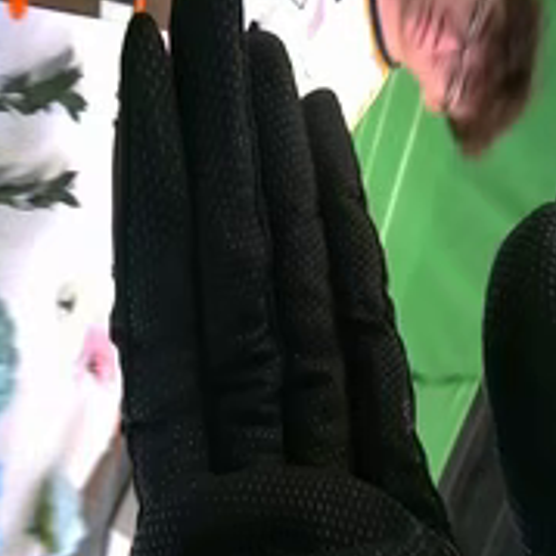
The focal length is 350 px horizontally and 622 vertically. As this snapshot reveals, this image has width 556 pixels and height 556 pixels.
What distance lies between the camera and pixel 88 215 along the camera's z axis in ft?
0.927

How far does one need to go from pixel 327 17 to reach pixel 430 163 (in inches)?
26.39

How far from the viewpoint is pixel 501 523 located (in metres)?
1.971

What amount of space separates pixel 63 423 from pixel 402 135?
1.180 metres

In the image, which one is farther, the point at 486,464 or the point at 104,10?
the point at 486,464

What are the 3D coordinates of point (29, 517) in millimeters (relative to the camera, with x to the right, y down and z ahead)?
(-205, 111, 289)

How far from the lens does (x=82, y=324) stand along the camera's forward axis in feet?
1.001

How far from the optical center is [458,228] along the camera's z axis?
1281 mm

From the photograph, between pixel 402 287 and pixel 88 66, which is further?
pixel 402 287

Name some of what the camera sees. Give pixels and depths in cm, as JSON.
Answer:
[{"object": "small pink flower", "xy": [97, 358], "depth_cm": 34.6}]

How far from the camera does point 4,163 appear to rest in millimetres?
197

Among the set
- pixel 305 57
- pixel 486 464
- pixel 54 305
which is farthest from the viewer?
pixel 486 464

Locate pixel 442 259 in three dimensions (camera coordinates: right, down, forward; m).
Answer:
(0.620, -0.039, 1.306)

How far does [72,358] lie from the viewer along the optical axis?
11.97 inches

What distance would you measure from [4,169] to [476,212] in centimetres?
138.7

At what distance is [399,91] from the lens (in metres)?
1.219

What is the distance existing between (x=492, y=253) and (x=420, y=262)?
259mm

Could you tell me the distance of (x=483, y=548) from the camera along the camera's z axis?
2067 millimetres
